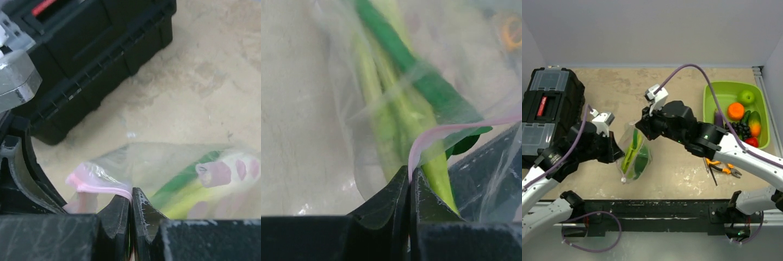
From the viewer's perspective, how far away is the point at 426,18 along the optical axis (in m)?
0.362

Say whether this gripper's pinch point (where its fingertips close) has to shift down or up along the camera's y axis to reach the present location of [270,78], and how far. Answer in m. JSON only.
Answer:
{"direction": "up", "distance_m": 0.086}

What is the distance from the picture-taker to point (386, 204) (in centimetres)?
8.6

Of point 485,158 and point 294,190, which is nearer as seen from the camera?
point 294,190

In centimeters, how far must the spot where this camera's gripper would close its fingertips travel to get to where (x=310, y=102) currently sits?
20.7

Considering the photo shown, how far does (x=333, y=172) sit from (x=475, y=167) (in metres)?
0.242

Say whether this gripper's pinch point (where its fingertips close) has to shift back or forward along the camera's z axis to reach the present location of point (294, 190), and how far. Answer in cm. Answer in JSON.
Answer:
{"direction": "forward", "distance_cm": 16.0}

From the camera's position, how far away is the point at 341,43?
0.315 metres

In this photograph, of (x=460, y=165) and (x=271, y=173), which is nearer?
(x=271, y=173)

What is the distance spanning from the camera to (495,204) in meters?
0.425

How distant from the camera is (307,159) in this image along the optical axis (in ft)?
1.023

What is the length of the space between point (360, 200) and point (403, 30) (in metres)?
0.250

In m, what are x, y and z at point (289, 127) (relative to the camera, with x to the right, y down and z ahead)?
(-0.122, -0.004, 0.304)

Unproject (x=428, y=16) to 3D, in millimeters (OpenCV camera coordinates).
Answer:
(59, -180, 364)

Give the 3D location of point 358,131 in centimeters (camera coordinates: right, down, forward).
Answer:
(-4.3, 0.1, 32.5)

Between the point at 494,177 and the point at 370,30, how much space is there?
0.331m

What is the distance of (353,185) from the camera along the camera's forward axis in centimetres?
33.4

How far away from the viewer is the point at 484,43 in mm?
397

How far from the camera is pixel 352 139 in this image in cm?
32.9

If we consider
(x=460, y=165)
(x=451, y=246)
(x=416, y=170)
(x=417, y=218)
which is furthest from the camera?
(x=460, y=165)

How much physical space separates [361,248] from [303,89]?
294 mm

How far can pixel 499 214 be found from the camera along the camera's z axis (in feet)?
1.400

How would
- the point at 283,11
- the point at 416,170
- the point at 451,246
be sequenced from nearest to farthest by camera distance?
the point at 451,246, the point at 416,170, the point at 283,11

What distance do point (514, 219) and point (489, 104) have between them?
0.778ft

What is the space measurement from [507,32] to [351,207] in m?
0.396

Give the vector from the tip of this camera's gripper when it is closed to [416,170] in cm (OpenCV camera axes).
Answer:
(0.1, -0.3, -1.7)

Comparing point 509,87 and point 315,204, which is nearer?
point 315,204
